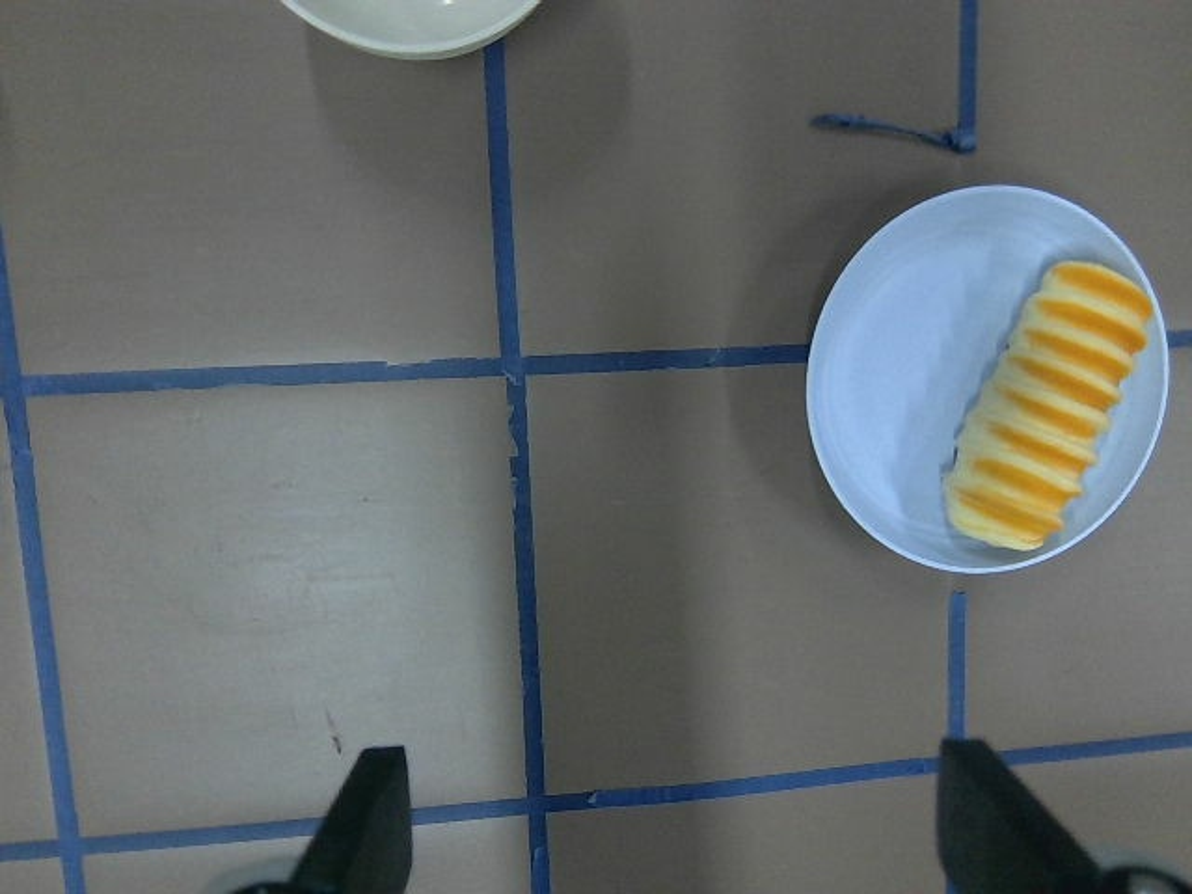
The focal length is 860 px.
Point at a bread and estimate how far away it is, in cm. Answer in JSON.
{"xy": [1043, 429], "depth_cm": 43.6}
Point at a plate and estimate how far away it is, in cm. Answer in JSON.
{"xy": [893, 373], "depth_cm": 46.6}
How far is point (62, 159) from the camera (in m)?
0.407
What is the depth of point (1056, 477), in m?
0.438
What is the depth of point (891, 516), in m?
0.470
